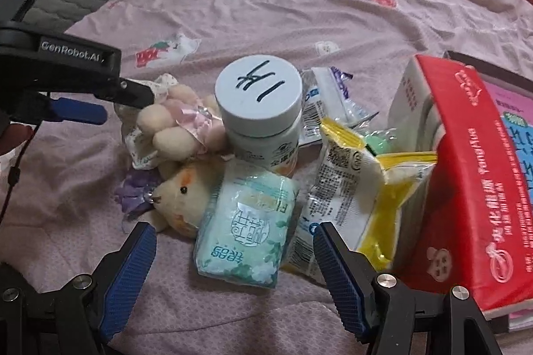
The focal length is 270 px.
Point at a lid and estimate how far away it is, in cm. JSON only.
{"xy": [257, 90], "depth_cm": 14.3}
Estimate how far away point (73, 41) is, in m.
0.113
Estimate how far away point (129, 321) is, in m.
0.164
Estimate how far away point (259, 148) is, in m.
0.157
